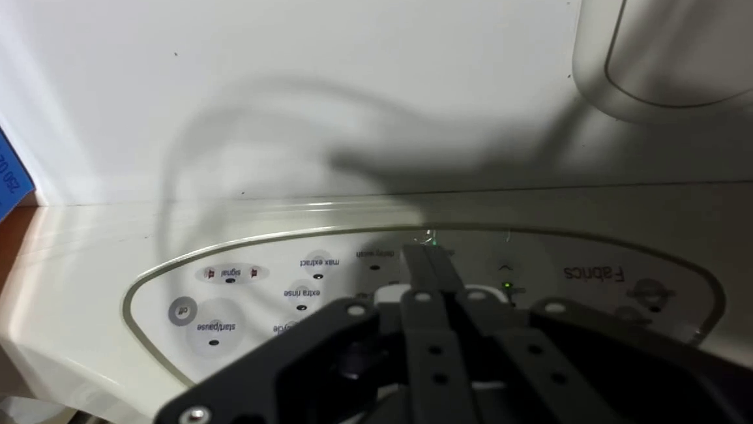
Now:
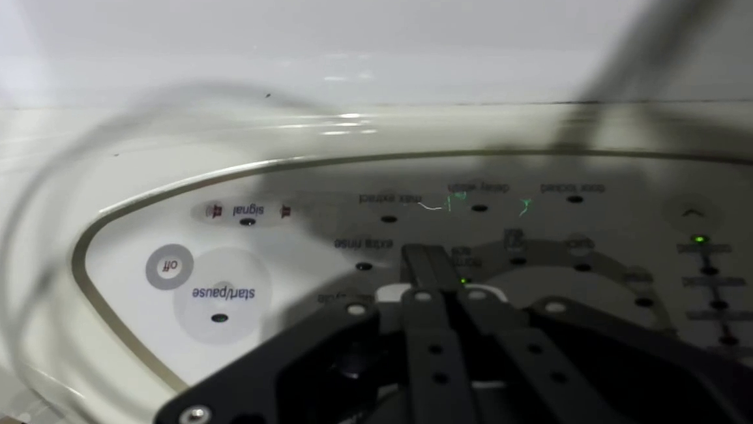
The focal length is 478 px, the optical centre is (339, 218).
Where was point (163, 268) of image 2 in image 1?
[178, 312]
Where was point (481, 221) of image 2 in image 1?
[375, 276]
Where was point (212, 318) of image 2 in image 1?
[209, 342]
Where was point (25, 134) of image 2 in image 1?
[86, 224]
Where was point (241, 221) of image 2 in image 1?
[226, 280]
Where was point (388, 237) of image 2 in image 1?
[317, 288]
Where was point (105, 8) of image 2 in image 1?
[137, 148]
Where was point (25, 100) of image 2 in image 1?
[84, 200]
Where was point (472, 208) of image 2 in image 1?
[370, 267]
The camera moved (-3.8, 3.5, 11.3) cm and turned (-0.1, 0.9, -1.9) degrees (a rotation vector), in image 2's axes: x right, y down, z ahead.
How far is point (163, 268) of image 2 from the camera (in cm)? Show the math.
Same point in image 1: (178, 312)
Lens distortion: small
With the camera's turn undone = (178, 312) rotated by (0.1, -0.9, 1.9) degrees = (167, 306)
Parallax in y = 306 - 268 = 38 px
Pixels from centre = 306 - 218 = 88 px
Depth = (focal length * move down - pixels from centre * move ahead) / parallax = (478 * 3.5 - 88 * 11.3) / 38 = (1673 - 994.4) / 38 = 678.6 / 38 = 17.9 cm
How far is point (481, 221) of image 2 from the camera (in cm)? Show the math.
Same point in image 1: (375, 276)
Lens distortion: small
With the camera's turn undone = (375, 276) rotated by (0.1, -0.9, 1.9) degrees = (366, 276)
Parallax in x = 366 - 481 = -115 px
Pixels from centre = 366 - 339 = 27 px
Depth = (focal length * move right - pixels from centre * move ahead) / parallax = (478 * (-3.8) - 27 * 11.3) / (-115) = (-1816.4 - 305.1) / (-115) = -2121.5 / (-115) = 18.4 cm
